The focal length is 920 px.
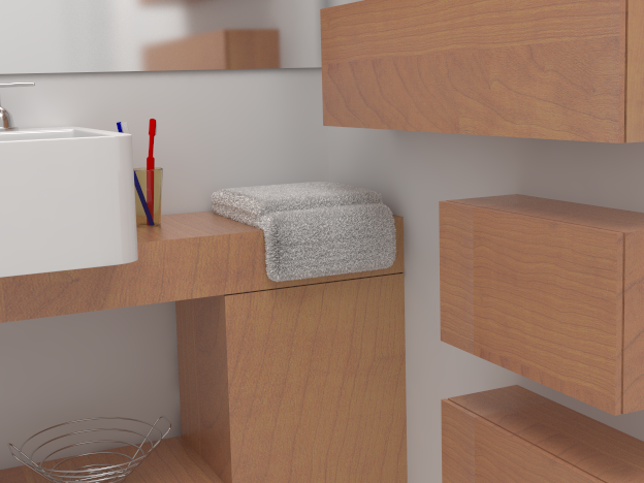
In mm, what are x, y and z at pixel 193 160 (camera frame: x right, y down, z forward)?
(-303, -191, 2146)

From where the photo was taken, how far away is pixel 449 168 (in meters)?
1.82

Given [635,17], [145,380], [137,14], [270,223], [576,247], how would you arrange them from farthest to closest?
[145,380] > [137,14] > [270,223] > [576,247] > [635,17]

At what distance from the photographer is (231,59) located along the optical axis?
2142mm

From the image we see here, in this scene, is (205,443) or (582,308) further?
(205,443)

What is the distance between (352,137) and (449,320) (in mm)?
725

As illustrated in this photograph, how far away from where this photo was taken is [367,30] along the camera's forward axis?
5.67 feet

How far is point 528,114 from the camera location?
1329mm

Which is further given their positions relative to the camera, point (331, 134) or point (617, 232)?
point (331, 134)

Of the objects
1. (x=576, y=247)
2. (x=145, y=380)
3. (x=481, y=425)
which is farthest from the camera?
(x=145, y=380)

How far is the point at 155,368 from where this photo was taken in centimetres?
218

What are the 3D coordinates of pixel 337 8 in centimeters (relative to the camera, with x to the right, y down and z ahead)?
(3, -47, 183)

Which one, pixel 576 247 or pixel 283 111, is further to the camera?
pixel 283 111

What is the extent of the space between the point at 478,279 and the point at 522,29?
405mm

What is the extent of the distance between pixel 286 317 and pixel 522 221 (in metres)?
0.68

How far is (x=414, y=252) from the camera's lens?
1973 millimetres

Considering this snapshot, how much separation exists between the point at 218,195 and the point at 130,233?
0.56 metres

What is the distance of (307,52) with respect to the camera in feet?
7.29

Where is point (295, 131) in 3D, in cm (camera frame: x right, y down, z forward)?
(-7, -27, 225)

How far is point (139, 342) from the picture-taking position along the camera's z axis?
84.7 inches

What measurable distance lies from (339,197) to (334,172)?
34 centimetres

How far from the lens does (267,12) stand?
2.16m

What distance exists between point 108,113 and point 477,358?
3.17ft
